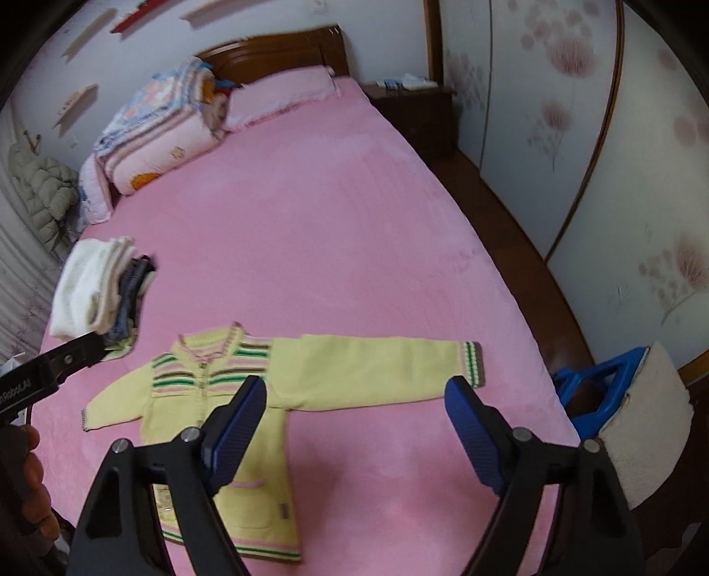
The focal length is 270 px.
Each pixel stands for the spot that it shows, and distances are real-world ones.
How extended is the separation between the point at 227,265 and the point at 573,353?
118.6 cm

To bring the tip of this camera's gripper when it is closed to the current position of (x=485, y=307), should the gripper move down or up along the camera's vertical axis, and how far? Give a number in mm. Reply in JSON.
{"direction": "up", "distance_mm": 32}

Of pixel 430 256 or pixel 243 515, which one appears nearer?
pixel 243 515

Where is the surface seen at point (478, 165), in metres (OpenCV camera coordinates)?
(0.733, -0.833, 1.339)

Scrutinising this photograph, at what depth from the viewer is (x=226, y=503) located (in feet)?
0.910

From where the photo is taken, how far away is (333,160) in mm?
692

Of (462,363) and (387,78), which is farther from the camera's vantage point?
(387,78)

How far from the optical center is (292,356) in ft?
1.275

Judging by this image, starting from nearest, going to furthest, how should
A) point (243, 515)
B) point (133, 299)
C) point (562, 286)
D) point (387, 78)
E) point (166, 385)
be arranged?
point (243, 515)
point (166, 385)
point (133, 299)
point (562, 286)
point (387, 78)

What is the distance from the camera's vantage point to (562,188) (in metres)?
0.748

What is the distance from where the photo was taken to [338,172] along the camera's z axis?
651 mm

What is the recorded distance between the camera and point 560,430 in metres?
0.276

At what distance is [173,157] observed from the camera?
895 mm

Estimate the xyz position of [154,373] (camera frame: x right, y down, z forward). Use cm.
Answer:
(-39.4, 13.5, 41.0)

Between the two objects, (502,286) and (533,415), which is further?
(502,286)

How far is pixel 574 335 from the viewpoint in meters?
0.824

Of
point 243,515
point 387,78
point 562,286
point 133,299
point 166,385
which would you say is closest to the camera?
point 243,515

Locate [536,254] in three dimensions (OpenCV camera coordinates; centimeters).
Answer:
(85.0, -23.5, 104.9)

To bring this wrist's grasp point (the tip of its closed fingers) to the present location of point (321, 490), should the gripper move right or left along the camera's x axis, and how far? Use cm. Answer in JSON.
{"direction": "left", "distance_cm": 4.5}

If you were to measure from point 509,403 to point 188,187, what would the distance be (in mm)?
1135

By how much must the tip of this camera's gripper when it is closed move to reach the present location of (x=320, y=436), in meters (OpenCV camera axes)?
(-0.048, 0.138, 0.197)

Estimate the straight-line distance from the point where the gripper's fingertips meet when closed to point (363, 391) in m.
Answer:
0.232

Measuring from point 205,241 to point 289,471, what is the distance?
566mm

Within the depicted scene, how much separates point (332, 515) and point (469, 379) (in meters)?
0.255

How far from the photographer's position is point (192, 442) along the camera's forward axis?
6.5 centimetres

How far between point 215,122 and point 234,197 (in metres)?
0.730

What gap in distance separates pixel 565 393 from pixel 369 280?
758 millimetres
